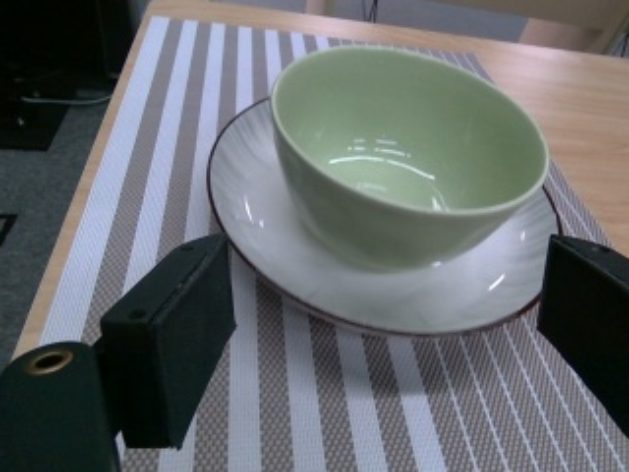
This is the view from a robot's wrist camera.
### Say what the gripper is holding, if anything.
The gripper isn't holding anything; its fingers are open.

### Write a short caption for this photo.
A bowl rests on a plate atop a striped placemat, seen between a gripper's dark fingers.

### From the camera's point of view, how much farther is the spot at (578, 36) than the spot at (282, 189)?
~152.3 centimetres

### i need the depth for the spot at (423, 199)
~24.1 centimetres

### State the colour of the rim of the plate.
The plate's rim is dark brown.

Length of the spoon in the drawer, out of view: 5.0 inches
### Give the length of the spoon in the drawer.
The spoon in the drawer is 5.0 inches long.

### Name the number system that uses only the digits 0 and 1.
Binary

